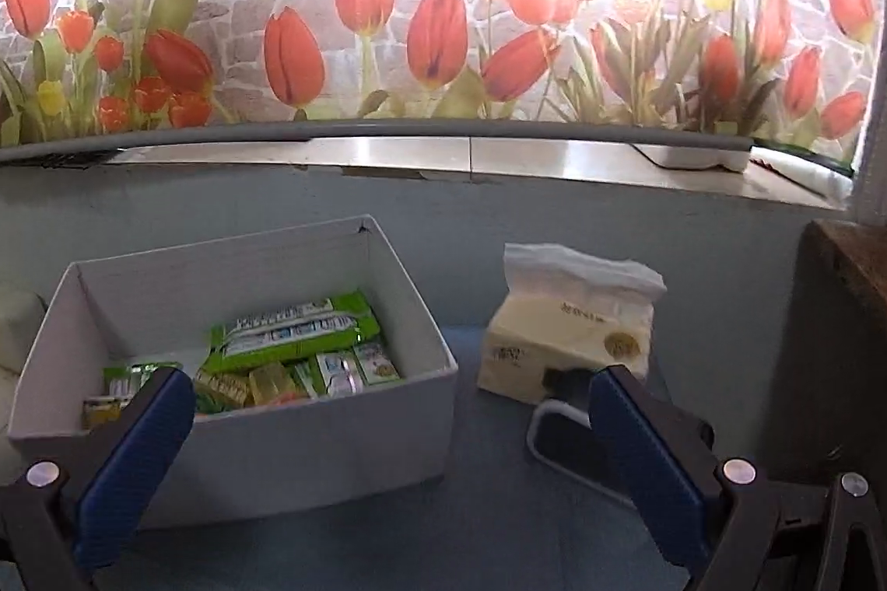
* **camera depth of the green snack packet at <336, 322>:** 414 millimetres.
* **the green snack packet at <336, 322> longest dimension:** 151 millimetres.
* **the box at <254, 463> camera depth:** 259 millimetres.
